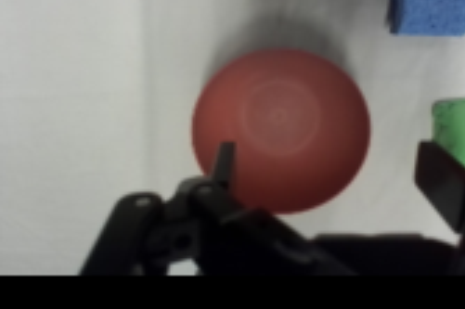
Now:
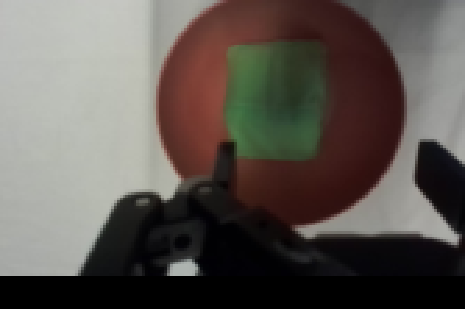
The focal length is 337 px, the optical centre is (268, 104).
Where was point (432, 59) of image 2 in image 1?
[391, 84]
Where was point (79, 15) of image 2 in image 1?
[114, 55]
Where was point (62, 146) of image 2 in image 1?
[103, 158]
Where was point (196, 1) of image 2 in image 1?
[210, 43]
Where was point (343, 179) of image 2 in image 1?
[327, 176]
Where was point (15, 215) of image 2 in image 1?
[64, 214]
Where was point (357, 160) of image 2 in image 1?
[337, 162]
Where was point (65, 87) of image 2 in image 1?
[104, 112]
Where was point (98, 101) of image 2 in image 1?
[132, 122]
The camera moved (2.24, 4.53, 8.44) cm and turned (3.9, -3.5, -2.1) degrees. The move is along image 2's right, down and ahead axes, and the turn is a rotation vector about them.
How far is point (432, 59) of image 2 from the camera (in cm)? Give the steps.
Match in image 1: (391, 84)
Lens distortion: small
Corrected for the turn = (391, 84) rotated by (-3.9, 3.5, 2.1) degrees = (415, 112)
Shift in y = 112 − 59 = 53 px
Pixels from centre = 112 − 104 = 8 px
Depth = (focal length × move down − pixels from centre × move ahead) ÷ shift = (337 × 4.53 − 8 × 8.44) ÷ 53 = (1526.61 − 67.52) ÷ 53 = 1459.09 ÷ 53 = 27.5 cm
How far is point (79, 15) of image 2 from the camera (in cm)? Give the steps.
Match in image 1: (114, 55)
Lens distortion: small
Corrected for the turn = (114, 55) rotated by (-3.9, 3.5, 2.1) degrees = (141, 74)
Shift in x = 141 − 79 = 62 px
Pixels from centre = 141 − 268 = -127 px
Depth = (focal length × move right − pixels from centre × move ahead) ÷ shift = (337 × 2.24 − (-127) × 8.44) ÷ 62 = (754.88 − (-1071.88)) ÷ 62 = 1826.76 ÷ 62 = 29.5 cm
